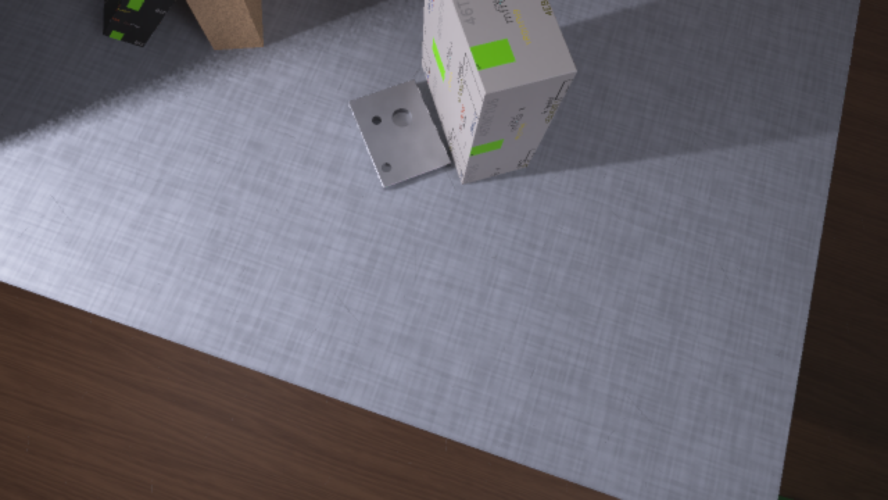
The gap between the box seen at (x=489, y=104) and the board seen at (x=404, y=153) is 5 millimeters.
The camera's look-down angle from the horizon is 75°.
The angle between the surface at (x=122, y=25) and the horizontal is 90°.
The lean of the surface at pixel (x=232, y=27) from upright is 0°.
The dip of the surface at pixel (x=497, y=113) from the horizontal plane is 90°.
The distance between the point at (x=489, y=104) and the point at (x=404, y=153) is 173 millimeters.
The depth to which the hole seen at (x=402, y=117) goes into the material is 9 millimeters.
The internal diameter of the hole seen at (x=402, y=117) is 22 millimeters.
